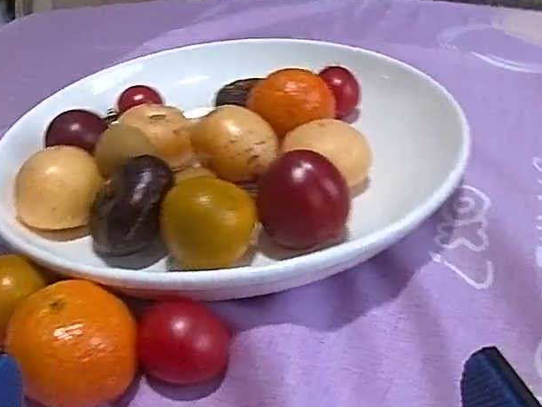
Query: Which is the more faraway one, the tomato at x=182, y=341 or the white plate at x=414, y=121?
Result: The white plate
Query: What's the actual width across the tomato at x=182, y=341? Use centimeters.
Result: Around 3.2 cm
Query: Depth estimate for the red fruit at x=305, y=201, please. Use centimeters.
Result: Around 21.5 cm
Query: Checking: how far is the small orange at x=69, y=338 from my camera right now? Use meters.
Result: Around 0.167 m
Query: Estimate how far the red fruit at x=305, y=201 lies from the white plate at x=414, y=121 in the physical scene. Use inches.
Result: Around 4.6 in
